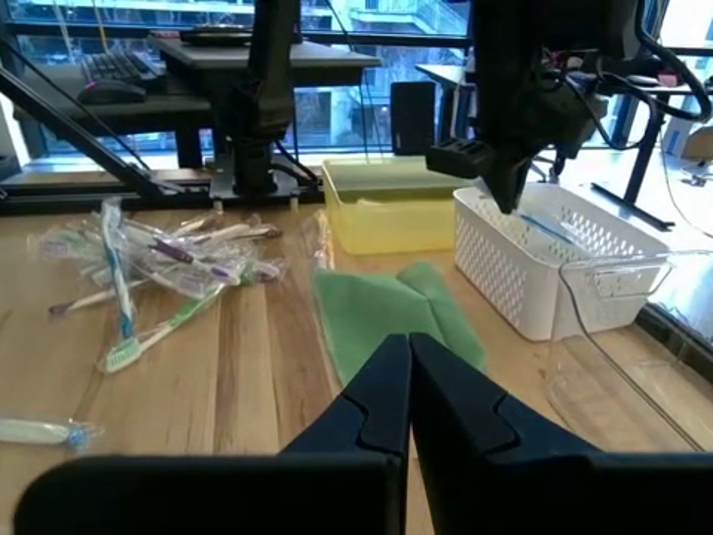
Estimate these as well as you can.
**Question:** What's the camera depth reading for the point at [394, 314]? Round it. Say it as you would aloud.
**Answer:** forty-four centimetres

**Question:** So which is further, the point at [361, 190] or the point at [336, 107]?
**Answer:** the point at [336, 107]

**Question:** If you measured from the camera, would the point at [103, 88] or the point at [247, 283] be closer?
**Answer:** the point at [247, 283]

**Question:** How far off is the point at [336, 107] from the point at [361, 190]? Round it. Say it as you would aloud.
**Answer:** two hundred ninety-two centimetres

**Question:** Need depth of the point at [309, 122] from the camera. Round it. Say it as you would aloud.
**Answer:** three hundred forty-six centimetres

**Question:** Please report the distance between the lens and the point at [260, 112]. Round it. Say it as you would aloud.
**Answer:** sixty-three centimetres

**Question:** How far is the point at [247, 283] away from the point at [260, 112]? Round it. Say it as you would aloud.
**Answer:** twenty-five centimetres

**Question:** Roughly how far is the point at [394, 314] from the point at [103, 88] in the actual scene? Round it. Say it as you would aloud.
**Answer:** eighty-five centimetres

